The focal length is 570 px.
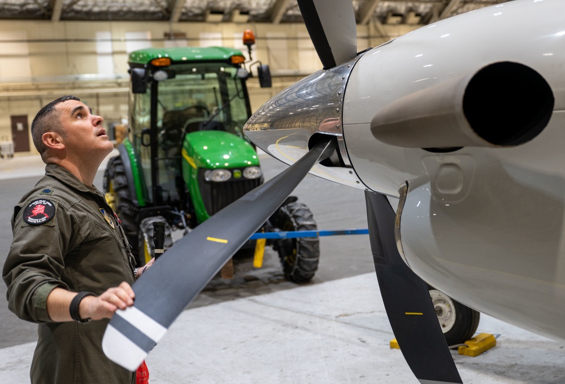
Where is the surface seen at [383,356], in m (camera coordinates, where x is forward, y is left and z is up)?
(3.83, -0.68, -1.11)

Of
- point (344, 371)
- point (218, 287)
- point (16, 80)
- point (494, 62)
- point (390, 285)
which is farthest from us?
point (16, 80)

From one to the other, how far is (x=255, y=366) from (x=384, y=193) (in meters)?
1.83

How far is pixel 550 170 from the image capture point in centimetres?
168

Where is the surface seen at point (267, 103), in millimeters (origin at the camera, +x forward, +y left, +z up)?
(2889, 76, 451)

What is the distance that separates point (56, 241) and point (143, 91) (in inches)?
155

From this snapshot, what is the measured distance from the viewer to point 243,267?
627 cm

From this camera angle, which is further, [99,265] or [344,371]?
[344,371]

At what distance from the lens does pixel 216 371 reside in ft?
12.1

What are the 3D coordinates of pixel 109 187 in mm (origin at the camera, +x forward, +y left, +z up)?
(7559, 2305, 60)

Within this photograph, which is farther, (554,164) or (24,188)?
(24,188)

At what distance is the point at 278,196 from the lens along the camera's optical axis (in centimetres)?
212

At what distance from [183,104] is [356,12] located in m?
19.5

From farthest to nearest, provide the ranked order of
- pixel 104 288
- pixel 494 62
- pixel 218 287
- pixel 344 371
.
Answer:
pixel 218 287 > pixel 344 371 > pixel 104 288 > pixel 494 62

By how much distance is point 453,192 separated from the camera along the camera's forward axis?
193 centimetres

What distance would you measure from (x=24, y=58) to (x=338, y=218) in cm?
1547

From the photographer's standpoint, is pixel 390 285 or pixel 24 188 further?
pixel 24 188

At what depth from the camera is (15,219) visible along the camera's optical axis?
197 cm

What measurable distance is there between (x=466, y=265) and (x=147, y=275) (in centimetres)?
103

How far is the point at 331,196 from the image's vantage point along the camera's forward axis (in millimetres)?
10227

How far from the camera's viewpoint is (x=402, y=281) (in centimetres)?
286

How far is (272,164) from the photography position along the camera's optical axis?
48.1ft

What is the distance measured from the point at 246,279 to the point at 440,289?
3.95 metres
